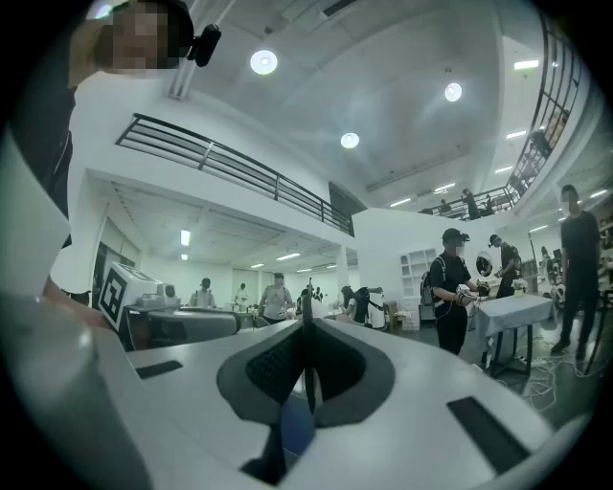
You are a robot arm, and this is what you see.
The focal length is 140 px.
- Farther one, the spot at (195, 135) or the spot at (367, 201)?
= spot at (367, 201)
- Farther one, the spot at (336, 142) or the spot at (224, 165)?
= spot at (336, 142)
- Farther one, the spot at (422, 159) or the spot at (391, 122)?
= spot at (422, 159)
